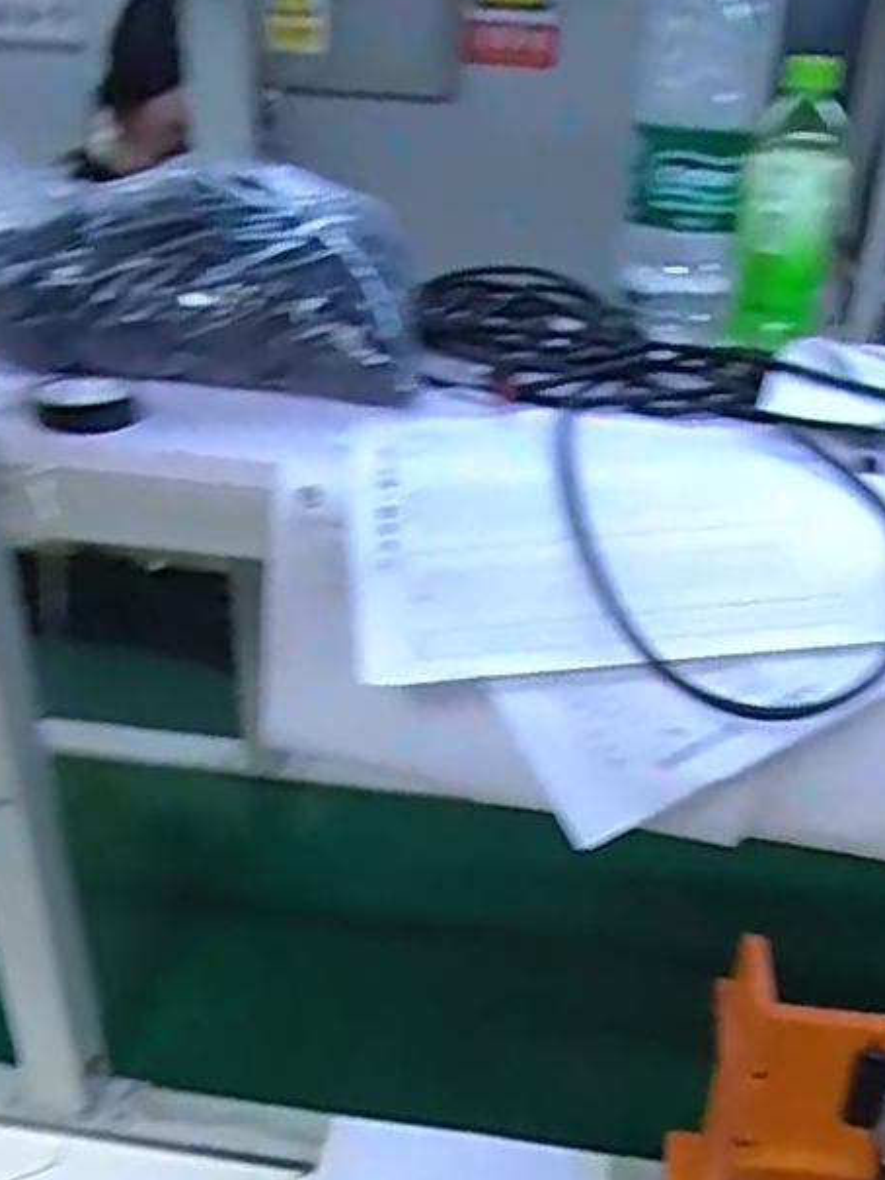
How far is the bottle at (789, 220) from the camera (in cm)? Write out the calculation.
Opposite edges: (819, 54), (765, 350)
True span: about 21.2 cm
Span in pixels = sqrt((819 - 765)^2 + (350 - 54)^2) = 301 px
Focal length: about 1110 px
Depth = focal length * true span / span in pixels = 1110 * 21.2 / 301 = 78.2 cm
